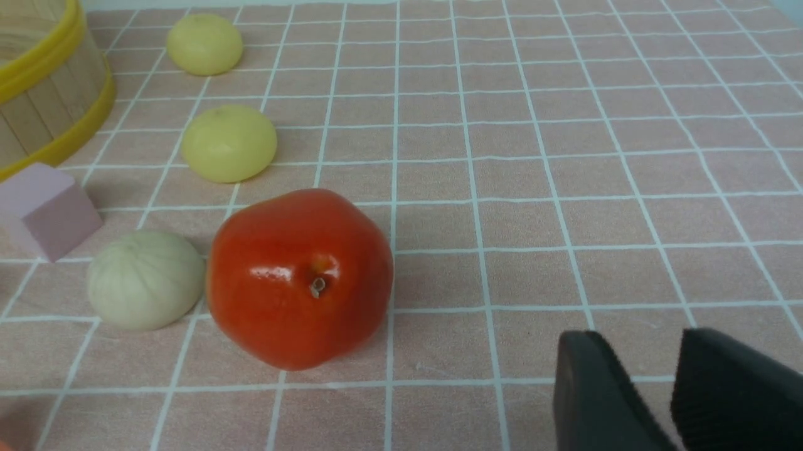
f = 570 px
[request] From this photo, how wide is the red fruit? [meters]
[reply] 0.076 meters.
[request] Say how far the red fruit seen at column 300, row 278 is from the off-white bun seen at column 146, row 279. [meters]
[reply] 0.097 meters.
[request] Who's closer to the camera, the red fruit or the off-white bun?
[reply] The red fruit.
